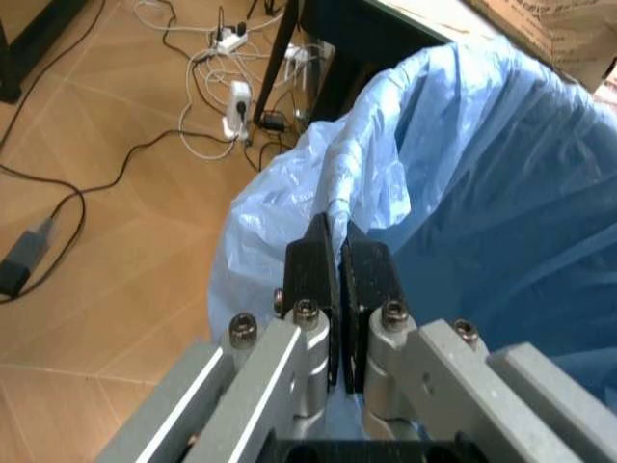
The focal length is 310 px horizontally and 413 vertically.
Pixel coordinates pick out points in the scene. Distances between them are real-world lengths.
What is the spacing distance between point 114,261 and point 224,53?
39.84 inches

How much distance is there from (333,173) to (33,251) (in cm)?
95.3

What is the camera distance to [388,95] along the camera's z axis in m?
0.161

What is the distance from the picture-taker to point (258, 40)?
1741mm

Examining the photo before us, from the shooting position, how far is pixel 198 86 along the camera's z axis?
1352 mm

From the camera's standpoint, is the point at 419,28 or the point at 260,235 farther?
the point at 419,28

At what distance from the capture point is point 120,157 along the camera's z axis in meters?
1.030

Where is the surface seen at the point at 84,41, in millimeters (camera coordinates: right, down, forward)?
(-895, -570, 1241)

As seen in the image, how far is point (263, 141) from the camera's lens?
133.1 cm

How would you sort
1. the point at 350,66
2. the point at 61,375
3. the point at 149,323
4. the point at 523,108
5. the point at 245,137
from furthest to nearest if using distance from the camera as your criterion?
the point at 245,137 > the point at 149,323 > the point at 61,375 > the point at 350,66 > the point at 523,108

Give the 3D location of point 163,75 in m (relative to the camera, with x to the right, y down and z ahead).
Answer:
(-0.607, -0.493, 1.310)

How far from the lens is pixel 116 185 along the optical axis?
3.198 feet

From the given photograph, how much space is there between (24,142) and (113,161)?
0.778ft

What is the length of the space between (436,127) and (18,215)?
106.5 centimetres

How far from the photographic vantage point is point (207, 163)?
115.6cm

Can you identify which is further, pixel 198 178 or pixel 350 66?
pixel 198 178

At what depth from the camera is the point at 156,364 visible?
0.774 metres

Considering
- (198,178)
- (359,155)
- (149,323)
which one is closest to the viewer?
(359,155)

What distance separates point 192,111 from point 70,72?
42.9 cm

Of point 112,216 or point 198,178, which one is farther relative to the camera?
point 198,178

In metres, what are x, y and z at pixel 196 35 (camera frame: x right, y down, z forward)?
(-0.552, -0.732, 1.544)

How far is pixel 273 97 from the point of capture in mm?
1489

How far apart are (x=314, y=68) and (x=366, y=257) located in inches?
64.72
